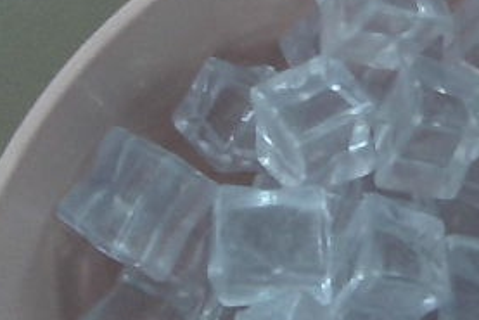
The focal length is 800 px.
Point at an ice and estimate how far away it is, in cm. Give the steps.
Pixel: (140, 204)
Edges: (90, 171), (195, 241)
Span in pixels = sqrt((195 - 90)^2 + (241 - 171)^2) = 126 px
True span ≈ 2.7 cm
Depth = focal length * true span / span in pixels = 800 * 2.7 / 126 = 17.1 cm
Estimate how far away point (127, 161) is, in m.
0.175
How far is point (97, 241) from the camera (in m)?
0.171
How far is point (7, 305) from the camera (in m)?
0.161
